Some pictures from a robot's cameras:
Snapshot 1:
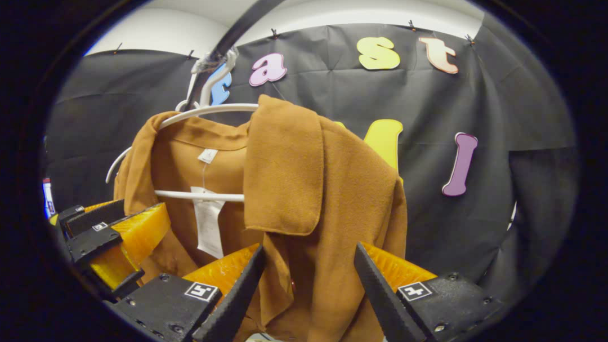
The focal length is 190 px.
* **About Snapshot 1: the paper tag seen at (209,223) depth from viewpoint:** 18 centimetres
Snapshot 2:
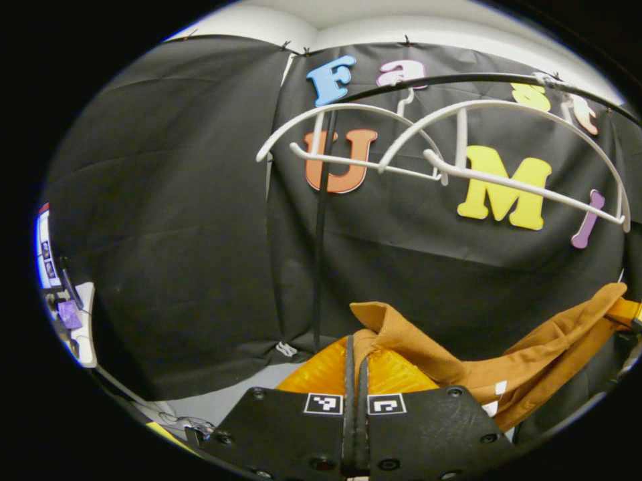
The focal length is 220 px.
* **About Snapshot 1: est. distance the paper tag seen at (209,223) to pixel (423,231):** 73 centimetres
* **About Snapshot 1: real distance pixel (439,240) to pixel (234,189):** 79 centimetres
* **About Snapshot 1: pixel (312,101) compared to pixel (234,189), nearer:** pixel (234,189)
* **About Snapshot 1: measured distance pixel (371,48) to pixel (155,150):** 92 centimetres
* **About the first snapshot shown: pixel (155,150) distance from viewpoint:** 17 centimetres
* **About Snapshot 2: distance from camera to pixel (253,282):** 94 centimetres
